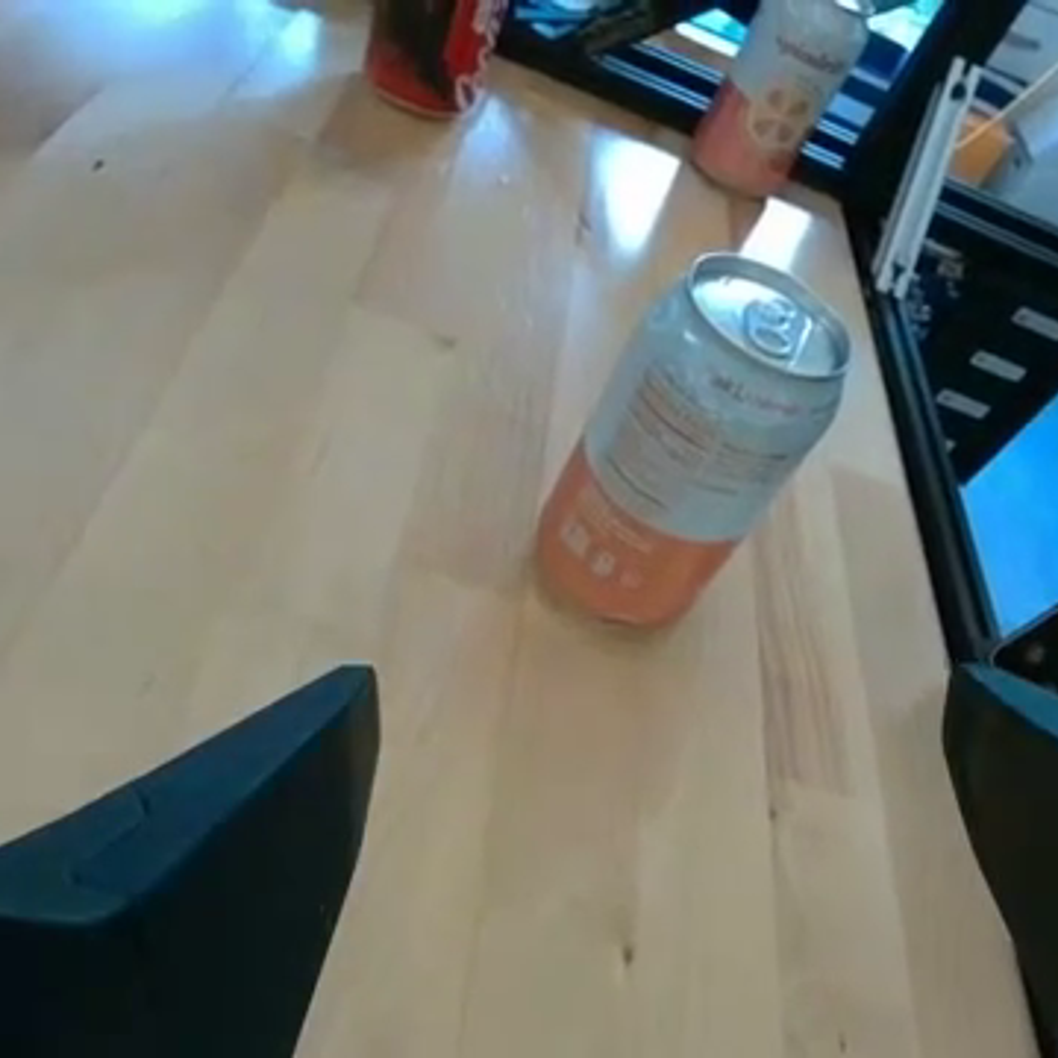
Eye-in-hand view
Prompt: 4.9 inches: is the pink can wider than that? Yes or no?
Response: No.

Prompt: How far does the pink can lie from the point of view of this shot? (Unit: inches)
Response: 10.8

Prompt: The pink can — how long is it? (Unit: inches)
Response: 5.1

